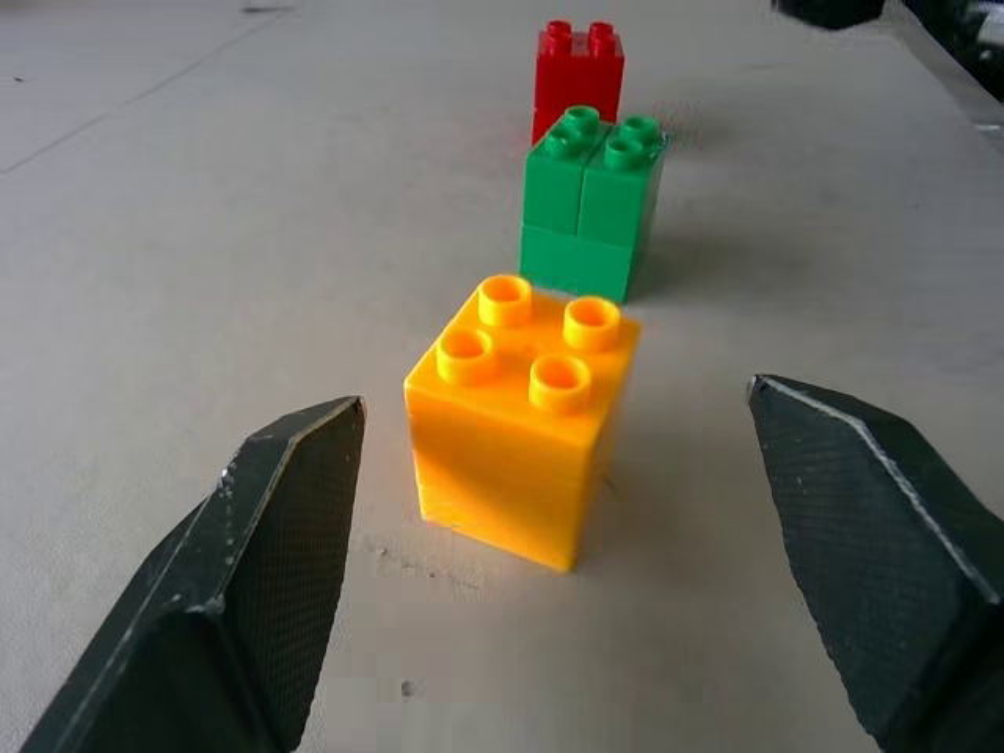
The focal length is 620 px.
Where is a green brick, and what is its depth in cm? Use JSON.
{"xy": [559, 157], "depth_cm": 15.9}
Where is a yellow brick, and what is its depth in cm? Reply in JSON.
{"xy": [510, 443], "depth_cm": 9.8}
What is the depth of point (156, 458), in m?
0.135
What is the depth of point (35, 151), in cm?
24.7
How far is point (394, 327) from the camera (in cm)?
16.8
